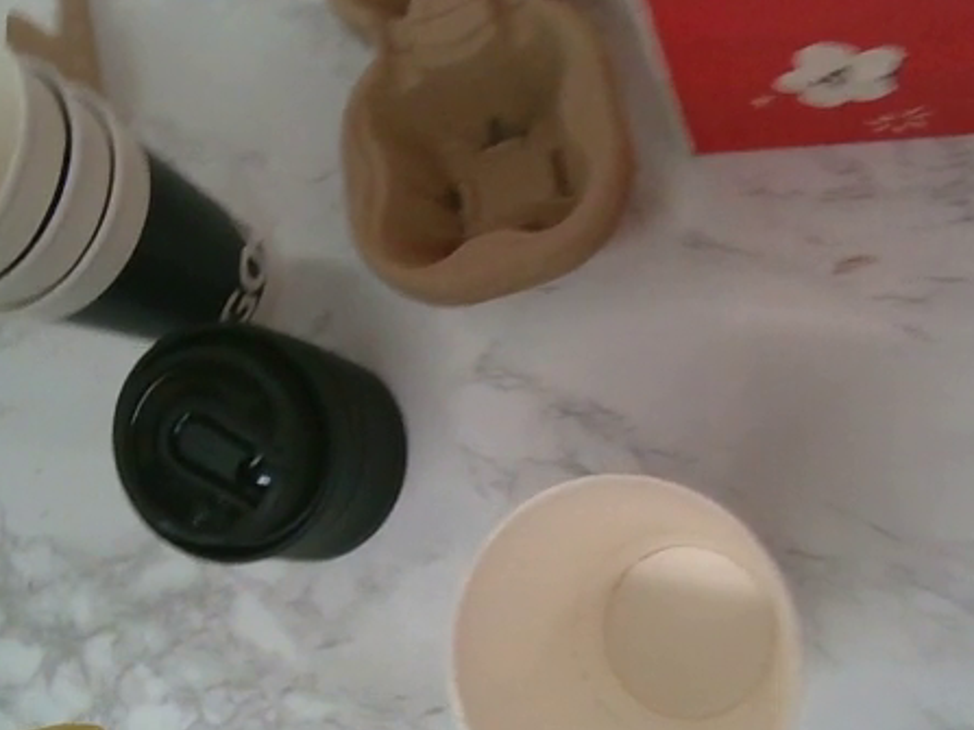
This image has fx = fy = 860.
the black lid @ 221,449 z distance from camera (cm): 30
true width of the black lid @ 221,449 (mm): 76
